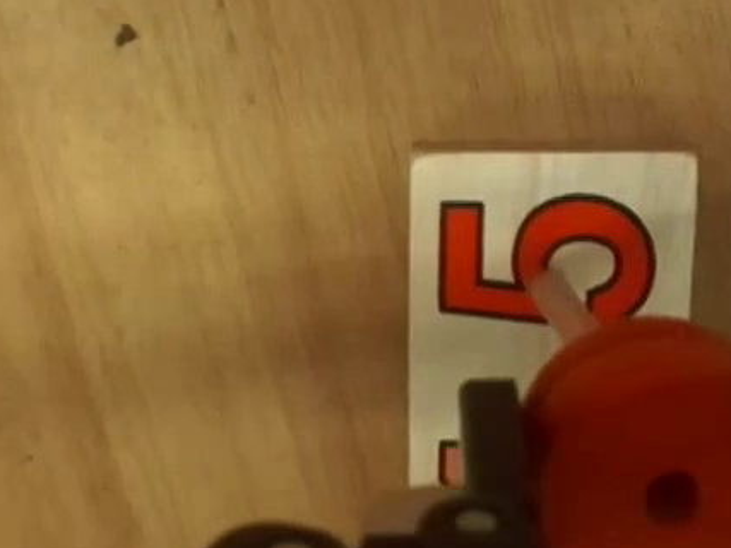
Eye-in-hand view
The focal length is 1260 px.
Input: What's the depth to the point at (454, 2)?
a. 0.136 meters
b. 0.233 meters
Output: b
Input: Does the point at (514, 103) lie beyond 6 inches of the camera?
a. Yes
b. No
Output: a
